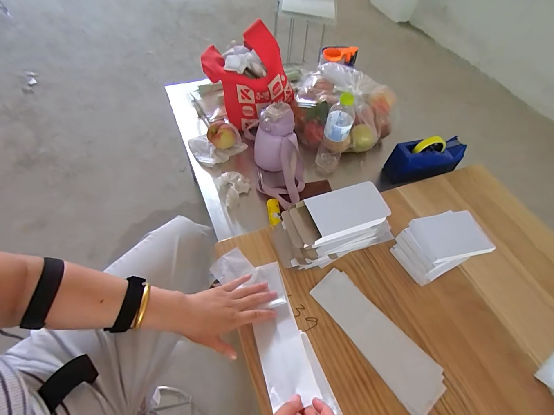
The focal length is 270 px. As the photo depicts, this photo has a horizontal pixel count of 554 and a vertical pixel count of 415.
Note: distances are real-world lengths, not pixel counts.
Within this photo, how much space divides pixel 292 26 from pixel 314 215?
1468mm

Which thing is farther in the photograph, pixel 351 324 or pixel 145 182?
pixel 145 182

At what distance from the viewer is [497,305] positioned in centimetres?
54.3

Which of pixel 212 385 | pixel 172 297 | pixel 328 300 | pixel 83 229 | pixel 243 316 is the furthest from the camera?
pixel 83 229

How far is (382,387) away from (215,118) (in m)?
0.832

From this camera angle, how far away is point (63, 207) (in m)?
1.195

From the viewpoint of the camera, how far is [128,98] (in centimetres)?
187.0

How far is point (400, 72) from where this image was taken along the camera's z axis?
2.201m

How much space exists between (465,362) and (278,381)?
13.54 inches

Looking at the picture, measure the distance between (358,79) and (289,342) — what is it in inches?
28.70

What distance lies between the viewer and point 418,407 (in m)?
0.438

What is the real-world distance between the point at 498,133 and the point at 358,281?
5.276 ft

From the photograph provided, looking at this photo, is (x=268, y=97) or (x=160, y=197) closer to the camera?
(x=268, y=97)

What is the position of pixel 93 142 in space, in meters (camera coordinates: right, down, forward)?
(-1.021, -0.362, 1.526)

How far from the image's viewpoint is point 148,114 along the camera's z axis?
5.682 feet

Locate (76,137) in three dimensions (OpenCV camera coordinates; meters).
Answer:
(-1.130, -0.398, 1.549)

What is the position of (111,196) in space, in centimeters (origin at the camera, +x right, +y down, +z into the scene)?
(-75.4, -4.9, 124.9)

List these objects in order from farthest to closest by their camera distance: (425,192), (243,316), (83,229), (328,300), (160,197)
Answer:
(160,197) → (83,229) → (425,192) → (328,300) → (243,316)

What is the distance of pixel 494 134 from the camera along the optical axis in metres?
1.594

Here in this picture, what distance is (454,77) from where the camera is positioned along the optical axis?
2.022 meters

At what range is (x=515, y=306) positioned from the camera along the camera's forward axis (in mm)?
542

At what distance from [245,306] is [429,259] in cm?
33.1
